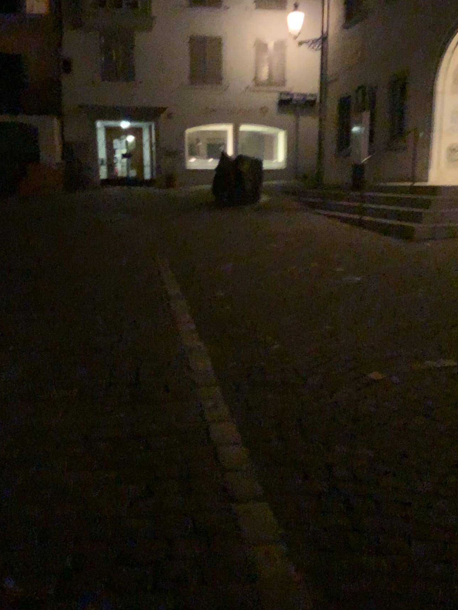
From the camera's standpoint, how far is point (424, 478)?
2.35 metres

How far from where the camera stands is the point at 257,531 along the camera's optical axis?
6.68 feet

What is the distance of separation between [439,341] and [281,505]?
216 cm

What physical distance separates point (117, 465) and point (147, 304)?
2.43 meters

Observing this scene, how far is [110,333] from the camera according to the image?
399 centimetres

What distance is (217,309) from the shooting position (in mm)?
4632

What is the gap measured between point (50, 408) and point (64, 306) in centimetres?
180

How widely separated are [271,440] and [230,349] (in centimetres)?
120

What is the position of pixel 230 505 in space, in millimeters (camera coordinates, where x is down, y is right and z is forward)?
(748, 7, 2175)

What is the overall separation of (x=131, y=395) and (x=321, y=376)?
1.10 metres

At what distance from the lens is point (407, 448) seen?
2.58m

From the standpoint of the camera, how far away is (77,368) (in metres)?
3.39

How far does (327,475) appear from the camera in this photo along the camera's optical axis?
2380mm

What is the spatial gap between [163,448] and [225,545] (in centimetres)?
67

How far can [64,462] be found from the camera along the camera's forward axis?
2.38m

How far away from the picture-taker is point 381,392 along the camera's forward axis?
3.15 metres

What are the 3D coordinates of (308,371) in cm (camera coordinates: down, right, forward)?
(40, 48, 344)

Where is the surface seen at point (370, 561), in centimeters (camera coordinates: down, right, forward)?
(83, 46, 188)
